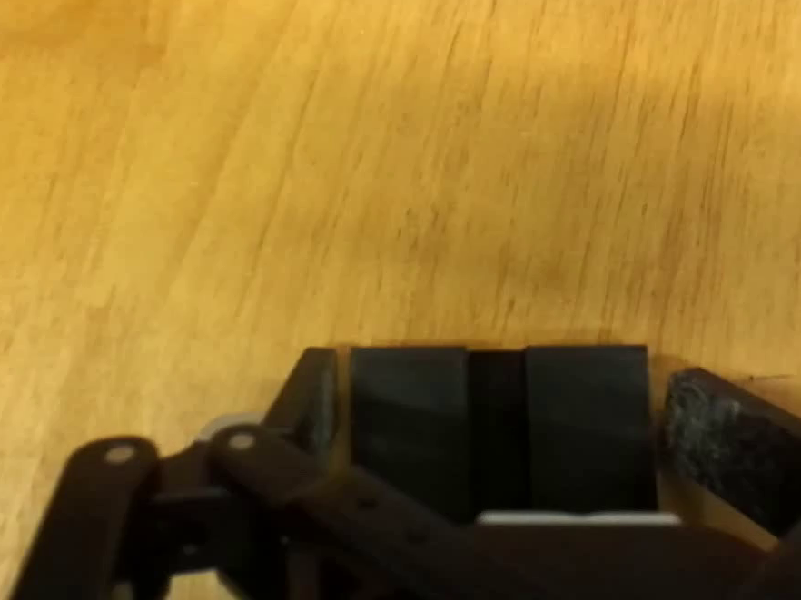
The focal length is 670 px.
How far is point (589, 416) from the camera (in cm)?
14.2
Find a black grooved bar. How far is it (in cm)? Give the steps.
Pixel: (413, 418)
Edge pixels: (349, 435), (470, 432)
Apparent span = √((470 - 349)² + (435 - 432)²) = 121 px
Actual span ≈ 2.6 cm
Distance from the camera = focal length · actual span / apparent span = 670 · 2.6 / 121 = 14.4 cm
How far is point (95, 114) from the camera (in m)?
0.18
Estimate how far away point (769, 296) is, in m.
0.15
